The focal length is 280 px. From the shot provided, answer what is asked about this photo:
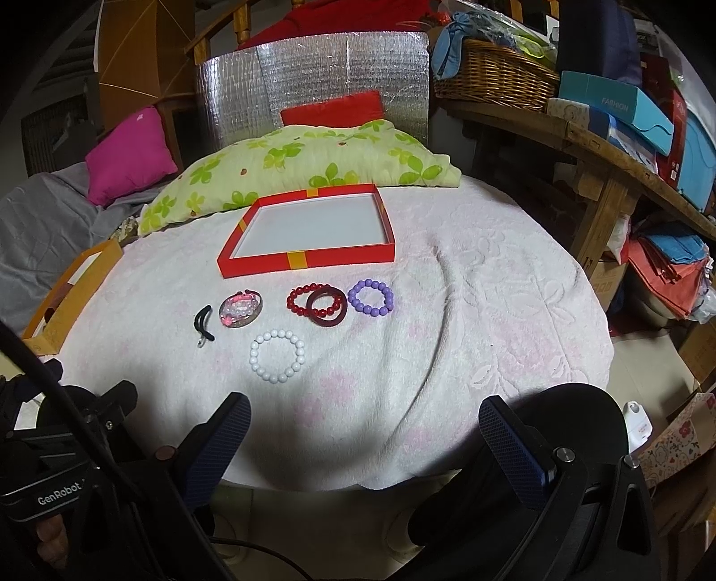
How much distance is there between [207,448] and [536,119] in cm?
68.3

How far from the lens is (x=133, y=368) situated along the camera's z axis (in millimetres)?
283

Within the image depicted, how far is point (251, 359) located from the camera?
0.29 m

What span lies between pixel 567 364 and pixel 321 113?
1.15 meters

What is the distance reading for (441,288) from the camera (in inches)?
13.54

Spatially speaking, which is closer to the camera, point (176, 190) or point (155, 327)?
point (155, 327)

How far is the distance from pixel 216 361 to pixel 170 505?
278mm

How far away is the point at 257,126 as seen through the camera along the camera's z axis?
0.95 m

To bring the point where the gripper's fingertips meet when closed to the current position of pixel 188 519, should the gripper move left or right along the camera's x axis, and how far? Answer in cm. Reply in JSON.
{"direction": "left", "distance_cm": 4.2}

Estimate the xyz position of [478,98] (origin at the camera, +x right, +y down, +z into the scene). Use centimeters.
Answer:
(34.2, -64.0, 57.2)

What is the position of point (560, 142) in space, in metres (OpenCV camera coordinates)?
(0.390, -0.340, 0.355)

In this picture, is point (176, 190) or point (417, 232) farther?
point (176, 190)

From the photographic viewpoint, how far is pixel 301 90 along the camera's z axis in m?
0.84

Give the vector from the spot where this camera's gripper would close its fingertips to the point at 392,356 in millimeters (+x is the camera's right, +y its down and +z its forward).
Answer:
(30, 7, 157)

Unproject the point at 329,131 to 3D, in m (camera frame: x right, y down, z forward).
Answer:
(-0.111, -0.604, 0.755)

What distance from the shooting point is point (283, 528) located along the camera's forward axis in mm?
455

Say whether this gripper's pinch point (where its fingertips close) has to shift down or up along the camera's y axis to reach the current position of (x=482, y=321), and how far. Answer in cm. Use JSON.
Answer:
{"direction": "up", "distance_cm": 2.8}

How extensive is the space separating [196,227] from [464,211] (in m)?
0.62

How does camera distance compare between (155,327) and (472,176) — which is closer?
(155,327)

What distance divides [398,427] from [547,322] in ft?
0.80

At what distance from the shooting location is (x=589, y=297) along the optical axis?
346mm

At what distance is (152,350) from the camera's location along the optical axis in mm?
302

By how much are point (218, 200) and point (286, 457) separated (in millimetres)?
621

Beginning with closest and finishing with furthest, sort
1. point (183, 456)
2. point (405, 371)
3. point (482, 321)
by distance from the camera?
1. point (183, 456)
2. point (405, 371)
3. point (482, 321)

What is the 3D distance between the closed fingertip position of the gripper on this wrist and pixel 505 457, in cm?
7.2

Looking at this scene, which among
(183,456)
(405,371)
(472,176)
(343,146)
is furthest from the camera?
(472,176)

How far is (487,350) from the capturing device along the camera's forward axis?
11.37 inches
